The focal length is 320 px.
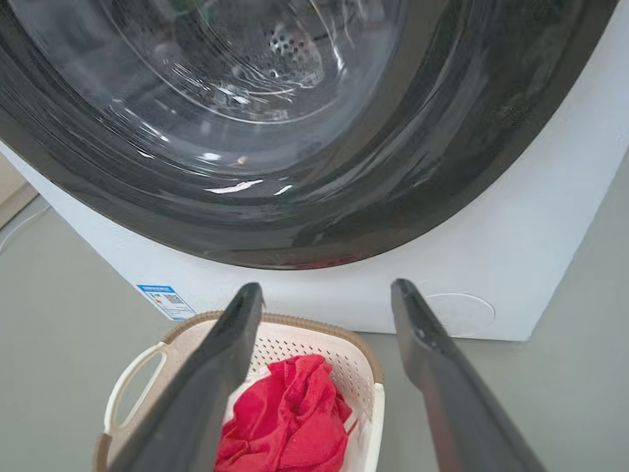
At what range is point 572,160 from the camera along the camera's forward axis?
0.781 ft

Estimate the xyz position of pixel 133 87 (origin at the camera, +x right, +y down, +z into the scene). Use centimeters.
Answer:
(-16.0, -13.2, 29.4)

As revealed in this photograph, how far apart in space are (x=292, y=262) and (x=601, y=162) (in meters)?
0.265

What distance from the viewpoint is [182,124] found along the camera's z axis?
0.302 metres

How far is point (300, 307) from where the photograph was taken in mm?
440

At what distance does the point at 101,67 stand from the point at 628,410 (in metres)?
0.652

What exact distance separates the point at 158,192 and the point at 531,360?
1.613 ft

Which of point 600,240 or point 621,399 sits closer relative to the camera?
point 621,399

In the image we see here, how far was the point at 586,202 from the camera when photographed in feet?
0.849

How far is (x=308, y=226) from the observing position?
0.286 m

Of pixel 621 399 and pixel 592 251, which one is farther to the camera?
pixel 592 251

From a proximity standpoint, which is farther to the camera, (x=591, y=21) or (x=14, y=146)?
(x=14, y=146)

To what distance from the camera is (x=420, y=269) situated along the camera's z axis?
0.350 m

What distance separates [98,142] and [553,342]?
590mm

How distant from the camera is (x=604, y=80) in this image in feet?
0.652

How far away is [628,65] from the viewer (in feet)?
0.625

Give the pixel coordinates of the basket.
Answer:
[303, 337]

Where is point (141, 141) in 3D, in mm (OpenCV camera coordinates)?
(-163, -88, 310)
